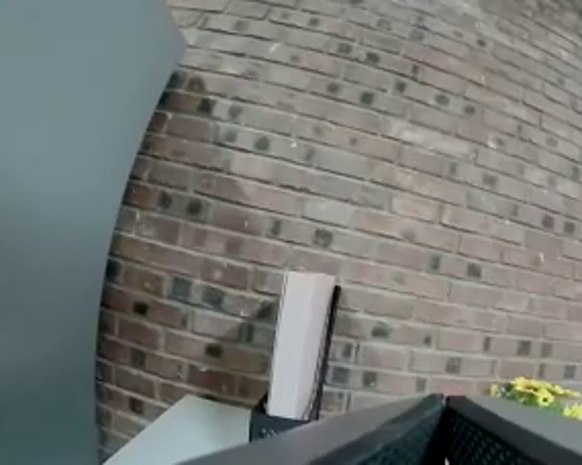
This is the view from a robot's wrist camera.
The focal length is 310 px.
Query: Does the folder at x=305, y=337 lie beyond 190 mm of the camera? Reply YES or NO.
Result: YES
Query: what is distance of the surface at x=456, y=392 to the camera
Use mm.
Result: 603 mm
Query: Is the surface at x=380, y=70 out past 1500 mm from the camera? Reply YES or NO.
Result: NO
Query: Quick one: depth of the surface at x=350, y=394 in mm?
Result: 642 mm
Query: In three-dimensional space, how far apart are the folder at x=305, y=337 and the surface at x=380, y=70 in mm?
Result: 648 mm
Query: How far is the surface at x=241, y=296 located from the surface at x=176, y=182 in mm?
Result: 293 mm
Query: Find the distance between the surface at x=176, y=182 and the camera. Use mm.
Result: 747 mm
